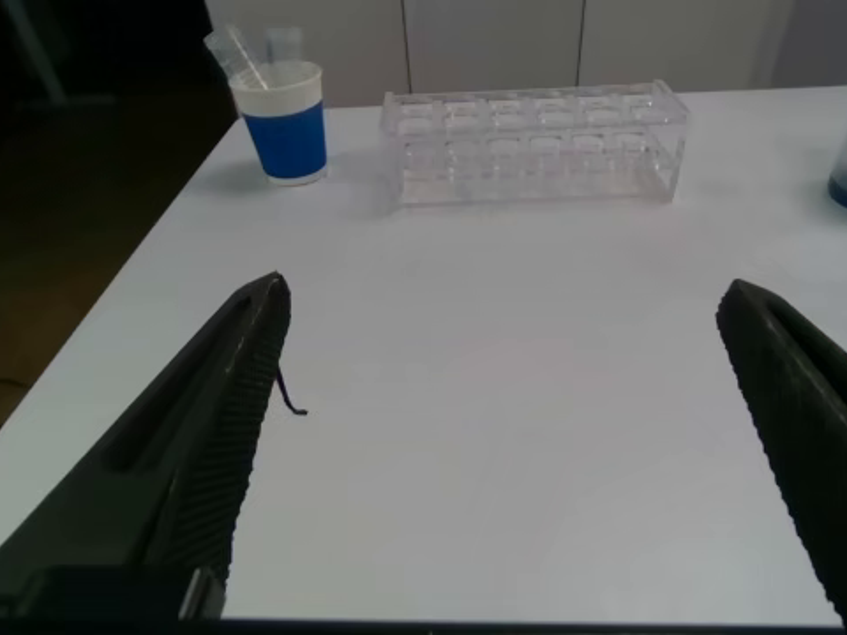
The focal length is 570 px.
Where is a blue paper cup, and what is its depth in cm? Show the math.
Position in the image: (281, 108)
Edges: (275, 64), (283, 184)
Size in pixels = sqrt((283 - 275)^2 + (184 - 64)^2) = 120 px
True size ≈ 10.4 cm
Depth = focal length * true size / size in pixels = 570 * 10.4 / 120 = 49.4 cm
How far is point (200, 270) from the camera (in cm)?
42.8
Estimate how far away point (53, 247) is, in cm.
194.3
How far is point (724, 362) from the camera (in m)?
0.334
